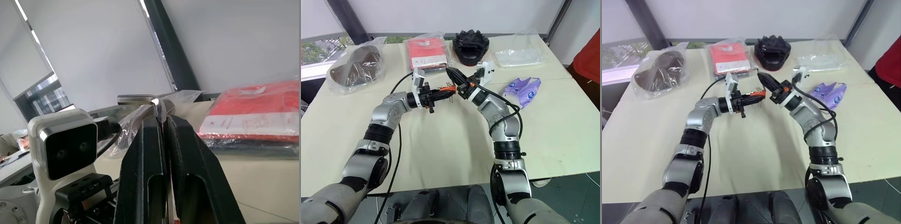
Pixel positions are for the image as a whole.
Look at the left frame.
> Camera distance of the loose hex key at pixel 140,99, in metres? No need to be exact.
About 0.10 metres from the camera.
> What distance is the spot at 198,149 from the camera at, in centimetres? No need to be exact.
I'd estimate 7 centimetres.
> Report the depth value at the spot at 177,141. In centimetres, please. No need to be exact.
7 centimetres, roughly.
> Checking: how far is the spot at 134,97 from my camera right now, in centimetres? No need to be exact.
11 centimetres or so.
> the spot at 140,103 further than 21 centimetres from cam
no
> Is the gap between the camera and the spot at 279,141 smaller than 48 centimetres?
yes
